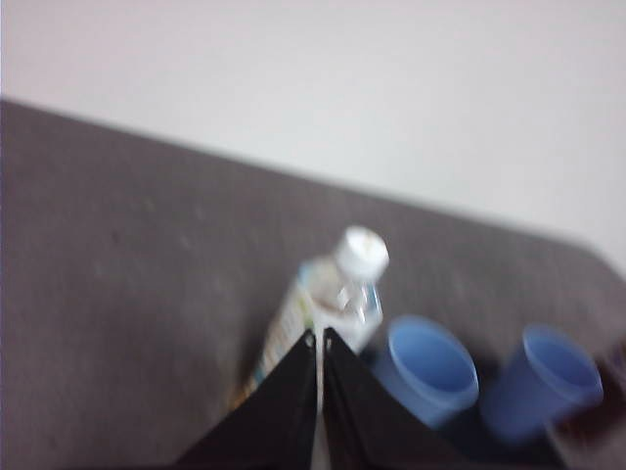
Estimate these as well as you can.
<question>Which sits in front relative to the camera, the point at (359,271) or the point at (15,259)?</question>
<answer>the point at (359,271)</answer>
<question>Between the point at (49,183) and the point at (22,214), what's the distance (mm)?</question>
<answer>about 70 millimeters</answer>
<question>Next: the point at (49,183) or the point at (444,166), which is closer to the camera?</question>
<answer>the point at (49,183)</answer>
